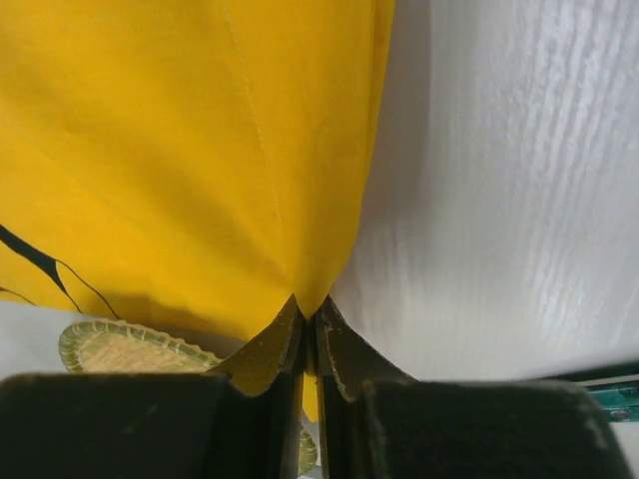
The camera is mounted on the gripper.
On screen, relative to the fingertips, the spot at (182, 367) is lower.
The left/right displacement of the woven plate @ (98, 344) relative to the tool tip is 13.3 cm to the left.
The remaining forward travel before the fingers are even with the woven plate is 2.6 cm.
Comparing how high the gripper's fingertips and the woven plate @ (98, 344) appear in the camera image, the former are higher.
